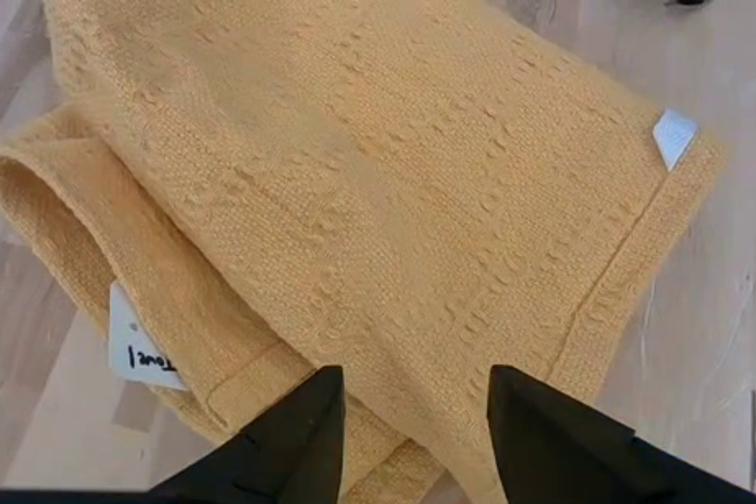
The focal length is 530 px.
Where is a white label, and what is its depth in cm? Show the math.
Position in the image: (143, 348)
Endpoints: (109, 363), (146, 338)
Span in the image = sqrt((146 - 109)^2 + (363 - 338)^2) = 45 px
Real span: about 1.3 cm
Depth = focal length * real span / span in the image = 530 * 1.3 / 45 = 15.3 cm
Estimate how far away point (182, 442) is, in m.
0.196
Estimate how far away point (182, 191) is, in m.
0.167
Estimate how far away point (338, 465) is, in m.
0.095
